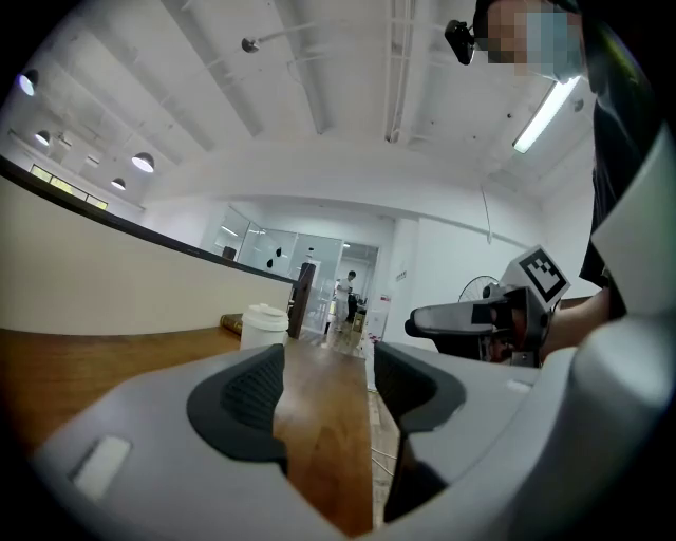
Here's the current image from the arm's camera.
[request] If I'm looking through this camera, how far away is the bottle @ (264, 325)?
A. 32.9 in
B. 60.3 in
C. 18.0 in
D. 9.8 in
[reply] D. 9.8 in
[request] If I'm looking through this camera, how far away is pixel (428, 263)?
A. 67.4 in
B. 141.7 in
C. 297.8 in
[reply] A. 67.4 in
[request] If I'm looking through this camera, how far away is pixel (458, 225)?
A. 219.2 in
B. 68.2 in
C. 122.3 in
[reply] B. 68.2 in
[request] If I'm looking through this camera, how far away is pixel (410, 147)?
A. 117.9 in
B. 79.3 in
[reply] B. 79.3 in
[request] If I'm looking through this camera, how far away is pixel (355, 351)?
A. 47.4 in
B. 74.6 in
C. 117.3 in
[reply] C. 117.3 in
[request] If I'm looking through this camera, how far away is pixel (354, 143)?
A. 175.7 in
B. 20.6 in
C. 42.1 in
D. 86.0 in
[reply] D. 86.0 in
